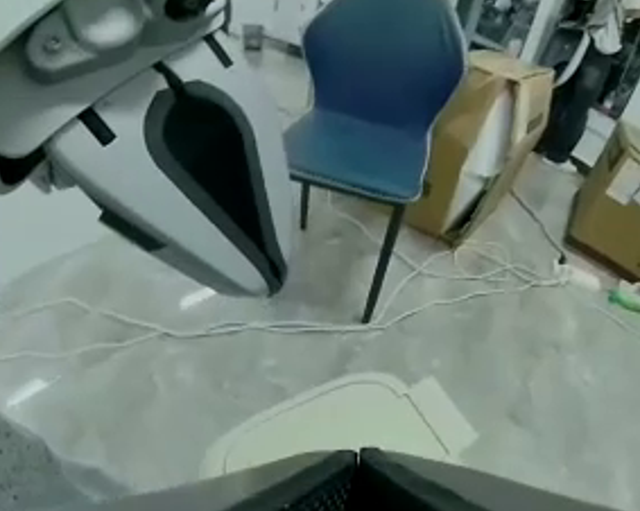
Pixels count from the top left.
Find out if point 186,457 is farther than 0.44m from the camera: yes
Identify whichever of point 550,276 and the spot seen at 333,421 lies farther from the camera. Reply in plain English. Point 550,276, it's more distant.
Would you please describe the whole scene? The photo shows an indoor space with a shiny grey floor, where a blue chair with dark legs stands near some brown boxes. White cables run across the floor, and a large white and black piece of equipment hangs in at the upper left. Dark gripper parts are visible at the bottom edge, in front of a flat, pale object on the floor.
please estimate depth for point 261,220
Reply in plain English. Somewhere near 0.167m.
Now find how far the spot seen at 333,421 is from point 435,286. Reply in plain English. That's roughly 0.858m.
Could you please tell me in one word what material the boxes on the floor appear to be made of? Cardboard
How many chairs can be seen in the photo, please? There is one chair.
